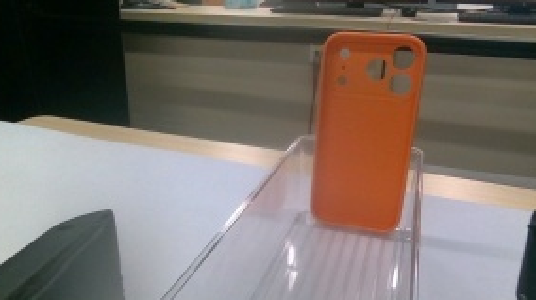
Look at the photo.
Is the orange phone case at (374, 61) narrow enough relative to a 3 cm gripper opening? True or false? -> false
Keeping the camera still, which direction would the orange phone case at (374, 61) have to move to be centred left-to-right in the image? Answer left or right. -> left
